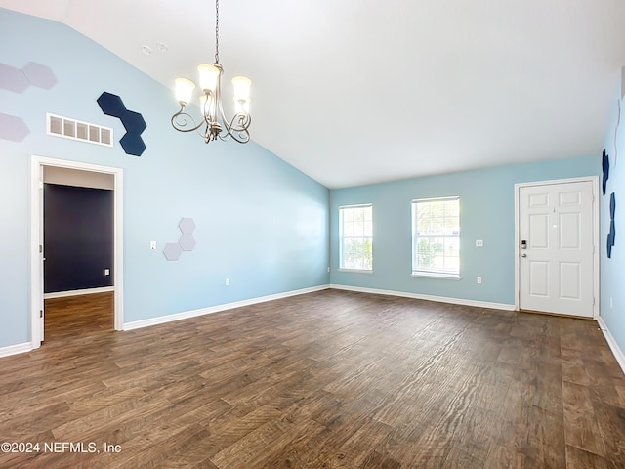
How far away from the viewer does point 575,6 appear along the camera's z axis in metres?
2.32

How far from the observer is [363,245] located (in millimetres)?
6746

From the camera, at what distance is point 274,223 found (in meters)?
5.89

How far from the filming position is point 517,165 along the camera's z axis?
489 centimetres

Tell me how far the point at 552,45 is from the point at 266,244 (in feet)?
15.3

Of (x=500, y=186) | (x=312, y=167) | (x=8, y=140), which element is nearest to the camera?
(x=8, y=140)

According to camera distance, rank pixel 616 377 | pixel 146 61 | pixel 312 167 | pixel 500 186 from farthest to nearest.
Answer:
pixel 312 167, pixel 500 186, pixel 146 61, pixel 616 377

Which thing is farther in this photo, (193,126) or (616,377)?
(193,126)

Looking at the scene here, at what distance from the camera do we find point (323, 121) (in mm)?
4539

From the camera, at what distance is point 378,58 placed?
10.5ft

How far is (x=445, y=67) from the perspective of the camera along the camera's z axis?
3.13m

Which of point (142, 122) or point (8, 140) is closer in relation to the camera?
point (8, 140)

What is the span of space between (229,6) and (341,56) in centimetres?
121

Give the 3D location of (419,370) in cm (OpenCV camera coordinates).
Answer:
(96, 122, 268)

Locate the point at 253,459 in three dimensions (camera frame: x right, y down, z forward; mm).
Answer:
(-316, 1206, 1603)

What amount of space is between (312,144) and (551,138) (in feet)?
11.4

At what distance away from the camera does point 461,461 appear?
158cm

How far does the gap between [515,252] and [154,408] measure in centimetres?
530

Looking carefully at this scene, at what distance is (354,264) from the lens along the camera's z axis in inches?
272

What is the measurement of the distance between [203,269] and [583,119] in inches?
216

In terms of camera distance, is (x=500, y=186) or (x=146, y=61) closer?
(x=146, y=61)

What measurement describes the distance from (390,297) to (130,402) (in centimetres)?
476

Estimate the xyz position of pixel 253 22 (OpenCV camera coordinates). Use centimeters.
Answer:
(-60, -216, 305)
